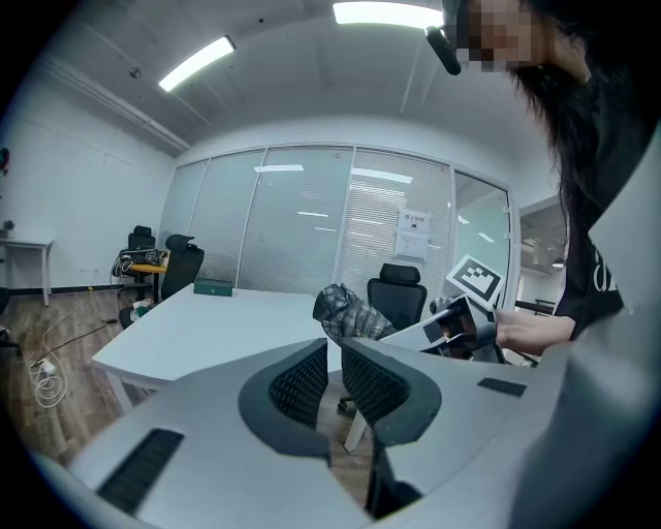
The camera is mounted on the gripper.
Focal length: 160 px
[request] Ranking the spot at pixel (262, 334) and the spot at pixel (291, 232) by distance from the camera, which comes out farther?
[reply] spot at pixel (291, 232)
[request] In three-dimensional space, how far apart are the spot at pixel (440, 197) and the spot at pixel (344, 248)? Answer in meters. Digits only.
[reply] 1.12
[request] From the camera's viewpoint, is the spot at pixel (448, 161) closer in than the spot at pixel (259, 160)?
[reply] yes
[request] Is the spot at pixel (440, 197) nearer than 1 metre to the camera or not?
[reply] no
